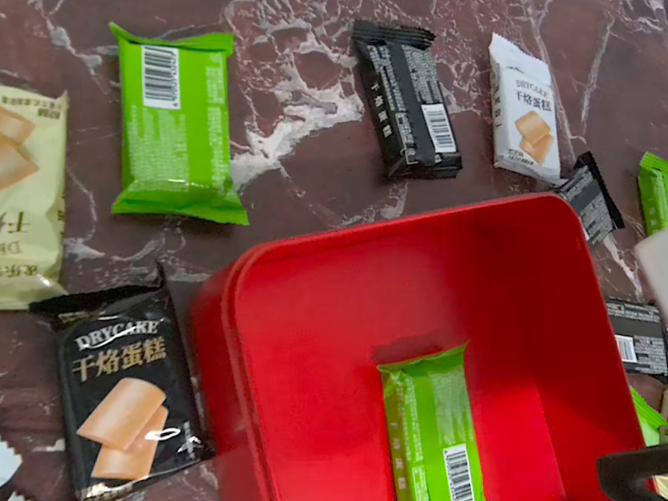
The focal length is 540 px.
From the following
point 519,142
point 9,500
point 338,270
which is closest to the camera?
point 9,500

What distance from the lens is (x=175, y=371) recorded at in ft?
0.656

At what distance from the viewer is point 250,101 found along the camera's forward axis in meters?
0.257

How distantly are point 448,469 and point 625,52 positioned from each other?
35.4 centimetres

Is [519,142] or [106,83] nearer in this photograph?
[106,83]

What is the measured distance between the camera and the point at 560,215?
27.1 centimetres

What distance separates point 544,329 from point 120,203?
22.6cm

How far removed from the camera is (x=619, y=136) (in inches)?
15.84

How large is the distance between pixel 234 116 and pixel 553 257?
178mm

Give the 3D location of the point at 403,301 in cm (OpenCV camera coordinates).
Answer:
(3.5, 2.4, 27.3)

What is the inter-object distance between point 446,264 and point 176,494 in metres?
0.168

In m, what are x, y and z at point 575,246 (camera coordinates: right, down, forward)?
(0.123, -0.002, 0.273)

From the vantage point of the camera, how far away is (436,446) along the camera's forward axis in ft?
0.810

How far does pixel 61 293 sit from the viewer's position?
19.2 cm

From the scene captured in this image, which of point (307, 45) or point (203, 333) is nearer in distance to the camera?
point (203, 333)

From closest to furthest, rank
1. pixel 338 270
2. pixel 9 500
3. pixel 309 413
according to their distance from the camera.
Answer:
1. pixel 9 500
2. pixel 309 413
3. pixel 338 270

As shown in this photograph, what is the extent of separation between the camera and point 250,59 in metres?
0.261

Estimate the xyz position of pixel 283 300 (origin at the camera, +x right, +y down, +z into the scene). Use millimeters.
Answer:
(-22, 21, 242)

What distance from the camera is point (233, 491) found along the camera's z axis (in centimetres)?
19.6

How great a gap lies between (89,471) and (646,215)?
38.9 cm

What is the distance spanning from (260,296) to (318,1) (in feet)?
0.512

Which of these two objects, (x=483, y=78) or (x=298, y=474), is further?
(x=483, y=78)

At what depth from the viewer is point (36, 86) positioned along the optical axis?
0.695ft
